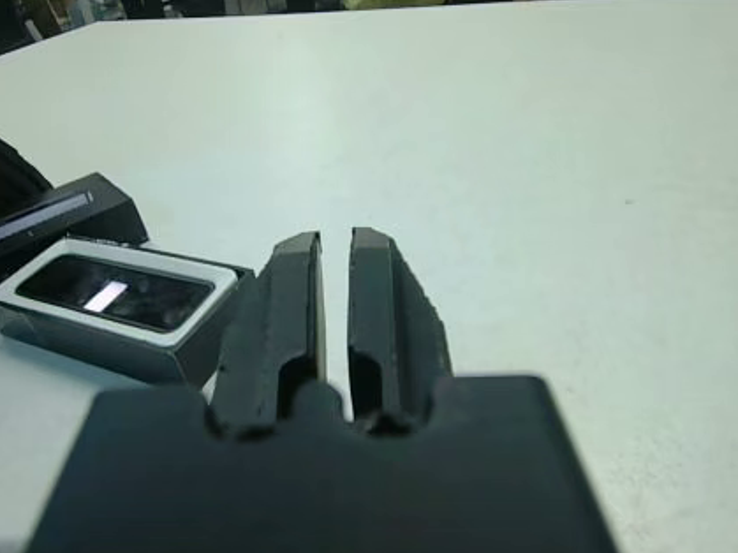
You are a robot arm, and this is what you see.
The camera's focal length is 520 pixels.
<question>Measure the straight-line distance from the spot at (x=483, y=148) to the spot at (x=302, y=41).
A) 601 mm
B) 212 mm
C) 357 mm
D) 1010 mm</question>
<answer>C</answer>
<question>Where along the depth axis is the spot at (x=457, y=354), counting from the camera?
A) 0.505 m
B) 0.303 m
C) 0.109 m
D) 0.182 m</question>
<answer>D</answer>
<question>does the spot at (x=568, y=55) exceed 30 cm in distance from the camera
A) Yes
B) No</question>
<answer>A</answer>
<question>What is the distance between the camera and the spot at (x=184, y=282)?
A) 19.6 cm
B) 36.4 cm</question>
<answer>A</answer>
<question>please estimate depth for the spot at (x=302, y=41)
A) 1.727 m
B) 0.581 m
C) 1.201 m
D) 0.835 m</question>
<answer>B</answer>
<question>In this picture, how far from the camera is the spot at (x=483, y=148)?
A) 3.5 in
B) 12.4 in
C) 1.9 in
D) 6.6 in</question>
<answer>B</answer>
